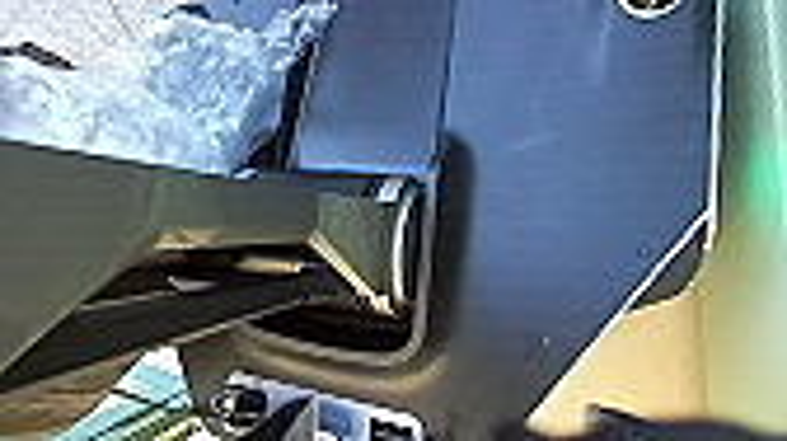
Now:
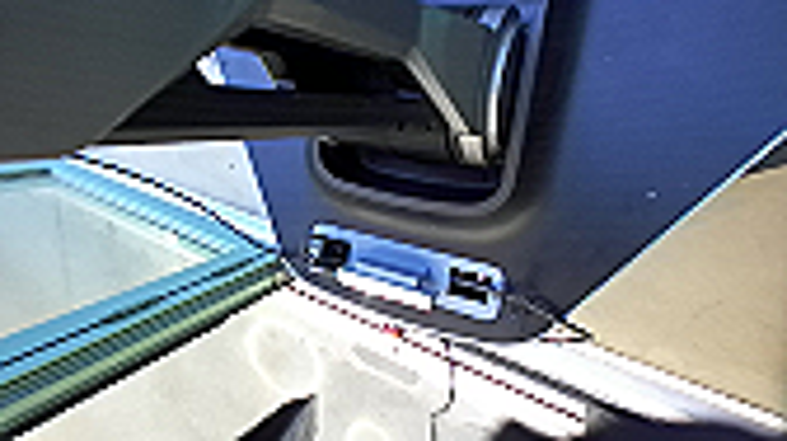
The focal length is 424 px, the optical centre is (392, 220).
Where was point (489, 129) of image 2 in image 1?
[395, 285]
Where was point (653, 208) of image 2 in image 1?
[549, 354]
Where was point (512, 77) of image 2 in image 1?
[414, 238]
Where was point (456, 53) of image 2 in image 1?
[356, 228]
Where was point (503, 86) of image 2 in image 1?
[406, 247]
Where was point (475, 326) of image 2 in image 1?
out of view
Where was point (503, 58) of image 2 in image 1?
[402, 226]
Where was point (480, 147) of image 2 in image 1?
[387, 304]
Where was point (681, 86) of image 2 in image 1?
[557, 244]
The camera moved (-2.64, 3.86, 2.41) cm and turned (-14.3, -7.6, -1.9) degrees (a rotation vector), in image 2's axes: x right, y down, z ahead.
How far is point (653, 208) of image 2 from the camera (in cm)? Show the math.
Same point in image 1: (549, 354)
Lens distortion: small
Without the rotation = (549, 354) rotated by (14.3, 7.6, 1.9) degrees = (604, 254)
Disparity in x = 604 - 653 = -49 px
Pixels from centre = 604 - 392 = 212 px
Depth = (focal length · move right - pixels from centre · move ahead) / disparity = (424 · (-2.64) - 212 · 2.41) / (-49) = (-1119.36 - 510.92) / (-49) = -1630.28 / (-49) = 33.3 cm
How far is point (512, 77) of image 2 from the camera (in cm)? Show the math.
Same point in image 1: (414, 238)
Lens distortion: small
Without the rotation = (414, 238) rotated by (14.3, 7.6, 1.9) degrees = (474, 132)
Disparity in y = 132 - 77 = 55 px
Pixels from centre = 132 - 220 = -88 px
Depth = (focal length · move down - pixels from centre · move ahead) / disparity = (424 · 3.86 - (-88) · 2.41) / 55 = (1636.64 - (-212.08)) / 55 = 1848.72 / 55 = 33.6 cm
